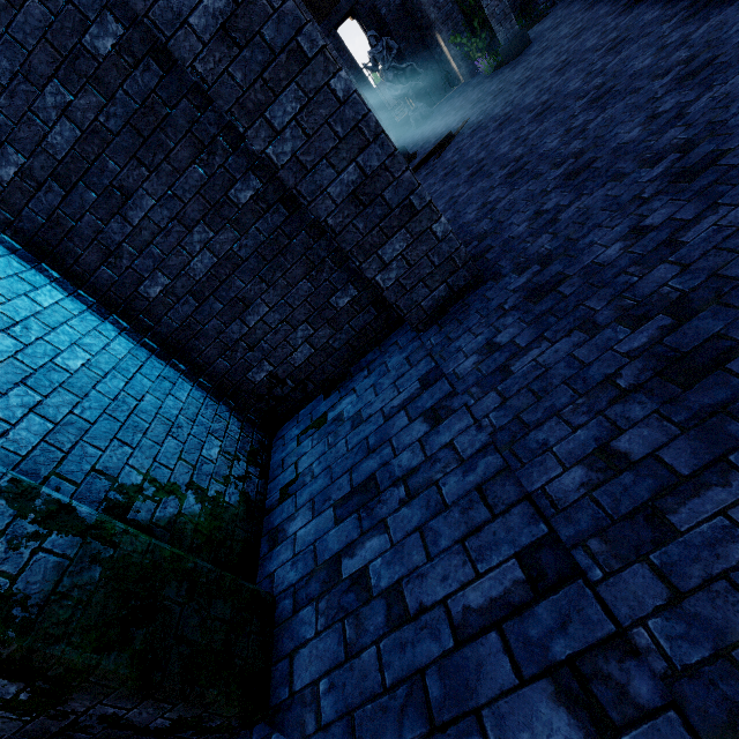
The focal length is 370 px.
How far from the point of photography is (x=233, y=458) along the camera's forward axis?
4.28 metres

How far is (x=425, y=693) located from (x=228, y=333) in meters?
3.94

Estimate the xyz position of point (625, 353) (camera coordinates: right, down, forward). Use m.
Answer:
(1.66, -0.10, 2.40)

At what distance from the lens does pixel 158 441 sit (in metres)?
3.58

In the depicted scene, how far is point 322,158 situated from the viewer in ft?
11.2

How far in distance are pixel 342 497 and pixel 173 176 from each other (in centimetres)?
358

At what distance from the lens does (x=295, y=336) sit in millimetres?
4699

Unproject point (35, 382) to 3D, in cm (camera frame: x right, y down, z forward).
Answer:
(-269, 11, 298)

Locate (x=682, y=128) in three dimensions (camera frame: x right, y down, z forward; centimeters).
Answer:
(303, -233, 357)

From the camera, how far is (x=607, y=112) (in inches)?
193

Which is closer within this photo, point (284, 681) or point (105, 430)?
point (284, 681)

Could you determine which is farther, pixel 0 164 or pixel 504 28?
pixel 504 28

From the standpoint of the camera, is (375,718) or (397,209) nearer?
(375,718)

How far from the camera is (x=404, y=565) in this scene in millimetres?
2492

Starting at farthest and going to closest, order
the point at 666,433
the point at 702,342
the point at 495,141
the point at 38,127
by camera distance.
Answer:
the point at 495,141
the point at 38,127
the point at 702,342
the point at 666,433

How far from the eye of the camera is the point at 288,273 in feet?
14.2

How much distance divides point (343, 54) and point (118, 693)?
22.8 metres

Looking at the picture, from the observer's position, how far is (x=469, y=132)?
9617mm

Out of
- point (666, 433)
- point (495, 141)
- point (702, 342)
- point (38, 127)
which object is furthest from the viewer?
point (495, 141)

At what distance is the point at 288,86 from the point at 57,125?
220 cm

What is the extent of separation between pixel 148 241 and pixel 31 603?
335 centimetres

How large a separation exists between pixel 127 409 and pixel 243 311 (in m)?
1.62

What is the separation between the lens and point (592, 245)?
10.9 ft
